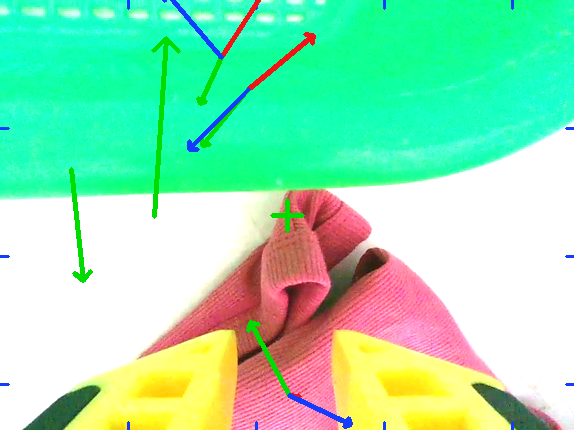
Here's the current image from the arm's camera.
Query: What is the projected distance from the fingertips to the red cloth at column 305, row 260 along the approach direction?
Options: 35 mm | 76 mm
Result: 35 mm
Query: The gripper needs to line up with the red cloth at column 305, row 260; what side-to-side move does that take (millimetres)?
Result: Right by 7 mm.
